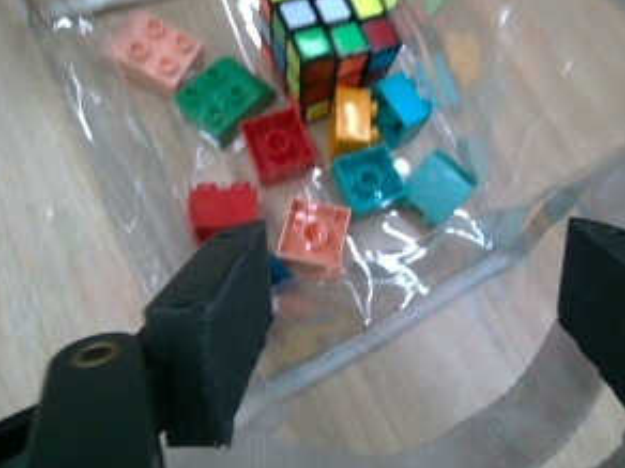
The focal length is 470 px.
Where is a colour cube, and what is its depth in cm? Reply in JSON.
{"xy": [330, 39], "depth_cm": 22.8}
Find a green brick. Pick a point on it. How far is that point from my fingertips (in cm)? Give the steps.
Where the fingertips would meet: pixel (413, 243), depth ≈ 11.2 cm
Green brick: pixel (223, 97), depth ≈ 24.8 cm
Forward = object depth − fingertip depth = 24.8 − 11.2 = 13.6 cm
Right of the fingertips ≈ -9.0 cm
Down from the fingertips ≈ -7.0 cm
Straight-line distance = √(forward² + right² + down²) = √(13.6² + (-9.0)² + (-7.0)²) = 17.7 cm
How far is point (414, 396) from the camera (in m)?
0.24
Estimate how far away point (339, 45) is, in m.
0.23
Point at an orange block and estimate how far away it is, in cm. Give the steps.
Pixel: (155, 50)
Opposite edges: (139, 82), (168, 27)
Size in pixels = √((168 − 139)² + (82 − 27)²) = 62 px
Real size ≈ 3.3 cm
Depth = focal length × real size / size in pixels = 470 × 3.3 / 62 = 25.0 cm
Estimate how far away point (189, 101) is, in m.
0.24
